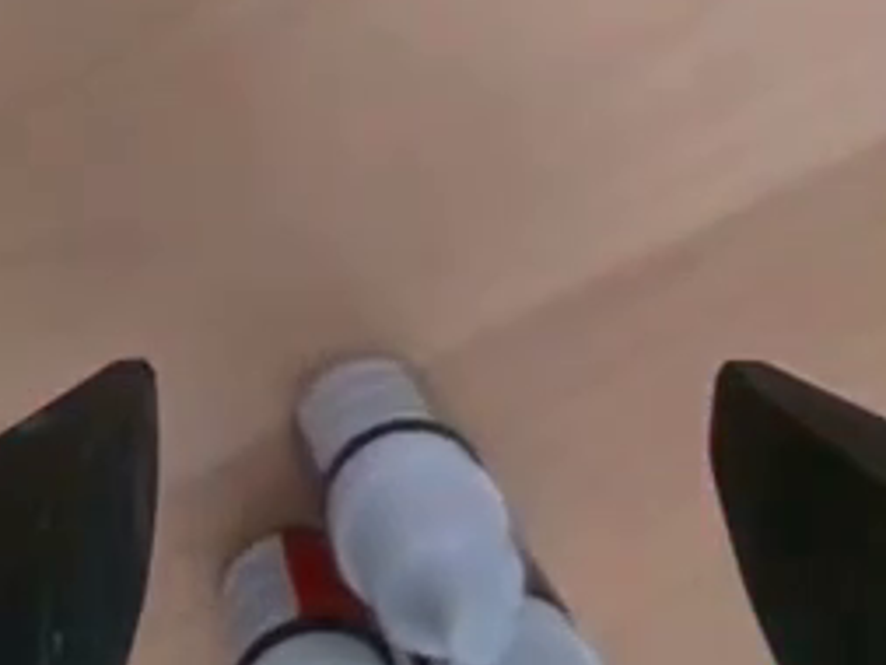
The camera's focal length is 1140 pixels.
the tiny white-topped bottle at [414, 498] breadth (centimeters):
1.7
